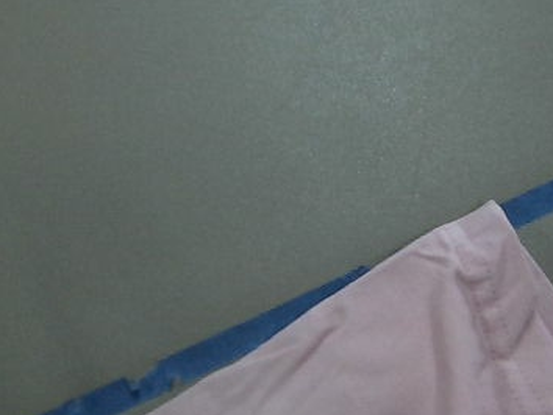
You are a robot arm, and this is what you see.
Q1. What's the camera depth reading for the spot at (100, 70)?
(1) 13.5 cm
(2) 27.3 cm
(3) 19.2 cm
A1. (2)

Q2. Of the spot at (135, 169) and the spot at (244, 364), which has the smaller depth?
(1) the spot at (135, 169)
(2) the spot at (244, 364)
A2. (2)

Q3. How far does the camera sit from the spot at (125, 247)?
(1) 12.0 cm
(2) 49.8 cm
(3) 24.4 cm
(4) 5.9 cm
A3. (3)

Q4. Of the two, the spot at (386, 7) and the spot at (474, 411), which is closest to the camera?
(1) the spot at (474, 411)
(2) the spot at (386, 7)
A4. (1)

Q5. Kindly provide the distance between the spot at (256, 323) and the spot at (100, 70).
(1) 16.2 cm
(2) 11.4 cm
A5. (2)

Q6. Tell me the distance between the camera and the spot at (256, 323).
(1) 22.8 cm
(2) 39.1 cm
A6. (1)

